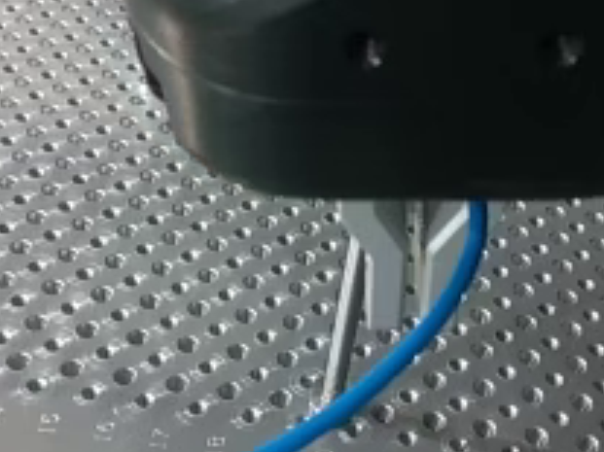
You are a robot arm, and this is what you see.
Distance from camera: which is greater, the spot at pixel x=596, y=433 or the spot at pixel x=558, y=258?
the spot at pixel x=558, y=258
Depth ordering question: the spot at pixel x=517, y=313 in front of the spot at pixel x=1, y=103 relative to the camera? True or false?
true
What is the direct line distance between the spot at pixel x=596, y=433 and the spot at pixel x=1, y=103 in inches? Roughly is fine.
about 13 inches
In terms of depth, which comes first from the camera: the spot at pixel x=153, y=398 or the spot at pixel x=479, y=287?
the spot at pixel x=153, y=398
